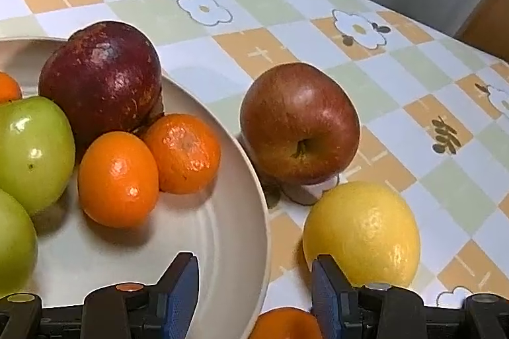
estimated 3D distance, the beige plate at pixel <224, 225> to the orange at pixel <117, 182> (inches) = 2
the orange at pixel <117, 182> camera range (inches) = 8
